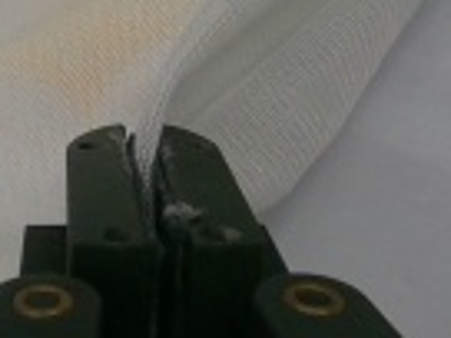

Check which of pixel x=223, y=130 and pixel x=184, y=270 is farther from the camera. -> pixel x=223, y=130
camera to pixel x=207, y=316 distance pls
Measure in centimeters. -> 7.8
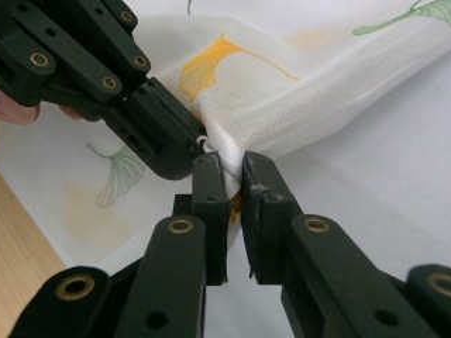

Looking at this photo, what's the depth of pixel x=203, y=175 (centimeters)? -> 8.7
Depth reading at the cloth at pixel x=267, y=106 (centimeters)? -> 11.9
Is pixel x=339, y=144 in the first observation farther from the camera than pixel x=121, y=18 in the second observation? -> Yes
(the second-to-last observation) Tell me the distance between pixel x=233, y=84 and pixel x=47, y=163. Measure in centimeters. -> 4.1
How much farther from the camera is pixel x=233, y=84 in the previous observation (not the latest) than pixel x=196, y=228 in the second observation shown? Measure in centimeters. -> 7.3
